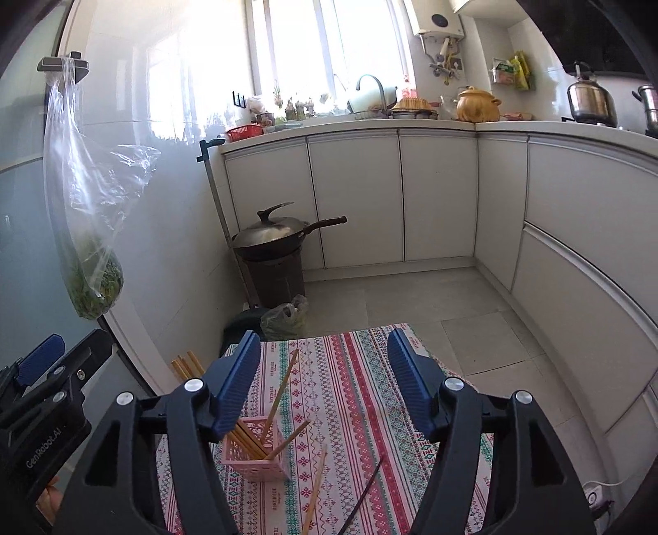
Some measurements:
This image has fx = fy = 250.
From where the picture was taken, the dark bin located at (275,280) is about one hundred three centimetres away.
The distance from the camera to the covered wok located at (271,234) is ninety-two centimetres.
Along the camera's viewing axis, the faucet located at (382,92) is one hundred nineteen centimetres out.
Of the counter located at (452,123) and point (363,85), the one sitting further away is point (363,85).
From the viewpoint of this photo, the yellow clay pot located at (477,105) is eighty centimetres away.
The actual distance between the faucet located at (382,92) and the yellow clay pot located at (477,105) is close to sixty centimetres.
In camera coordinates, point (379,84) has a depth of one hundred fifteen centimetres.
